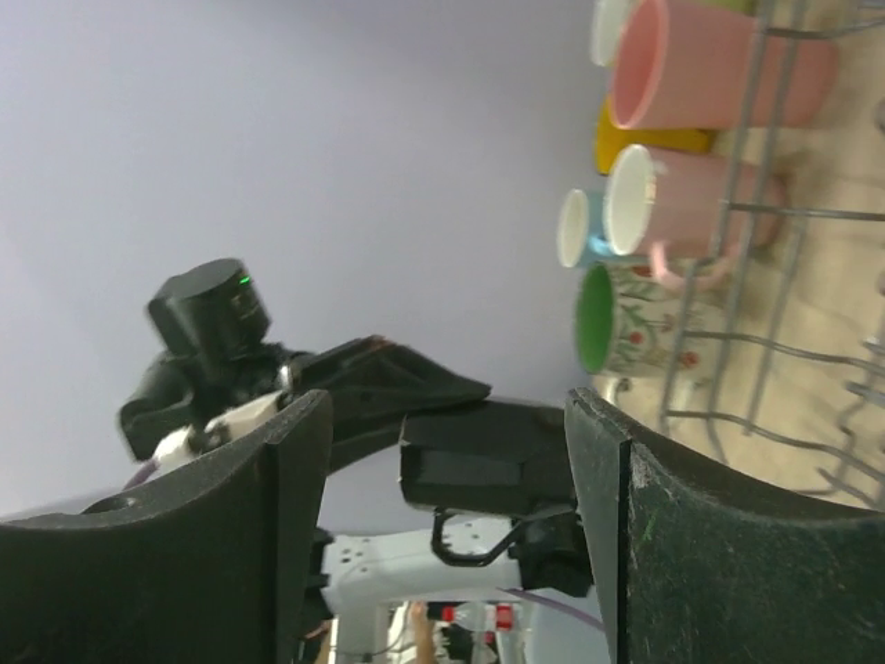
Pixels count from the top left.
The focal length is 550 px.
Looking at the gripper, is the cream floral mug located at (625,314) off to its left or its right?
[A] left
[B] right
[B]
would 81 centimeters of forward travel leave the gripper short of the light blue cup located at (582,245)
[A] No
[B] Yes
[A]
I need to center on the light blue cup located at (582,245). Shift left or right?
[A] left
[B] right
[B]
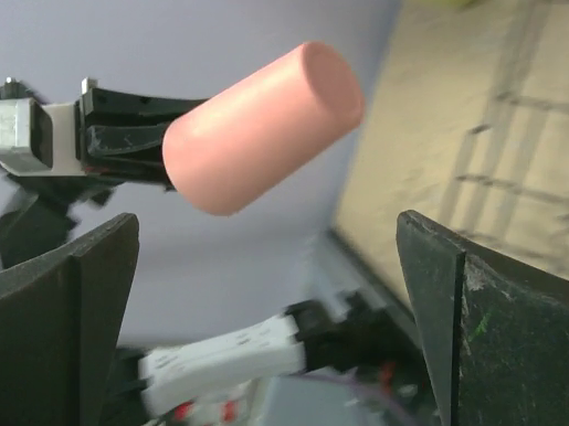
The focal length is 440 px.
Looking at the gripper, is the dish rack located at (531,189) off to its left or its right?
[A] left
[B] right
[B]
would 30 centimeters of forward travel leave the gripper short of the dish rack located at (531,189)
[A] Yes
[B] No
[B]
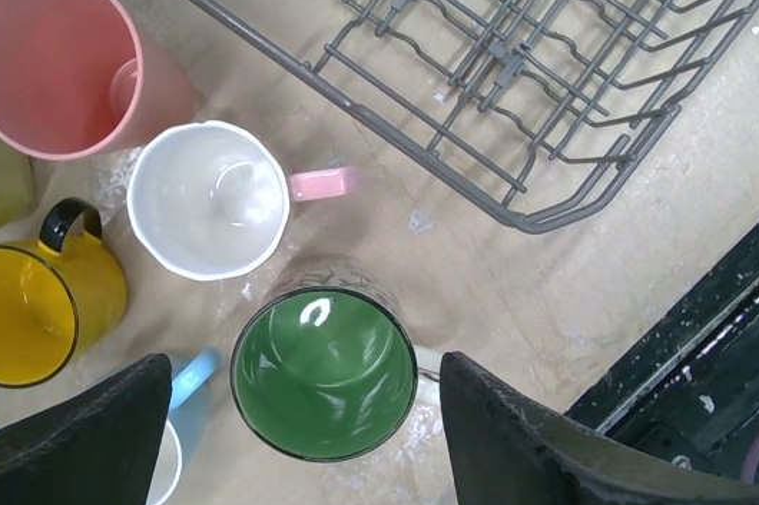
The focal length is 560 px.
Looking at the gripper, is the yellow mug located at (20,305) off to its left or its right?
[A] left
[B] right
[A]
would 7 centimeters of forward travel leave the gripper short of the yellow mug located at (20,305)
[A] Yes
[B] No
[A]
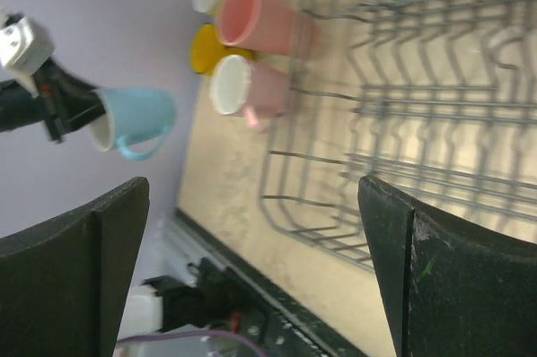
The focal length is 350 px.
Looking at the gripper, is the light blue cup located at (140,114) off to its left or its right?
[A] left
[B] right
[A]
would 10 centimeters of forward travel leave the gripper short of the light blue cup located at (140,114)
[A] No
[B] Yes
[B]
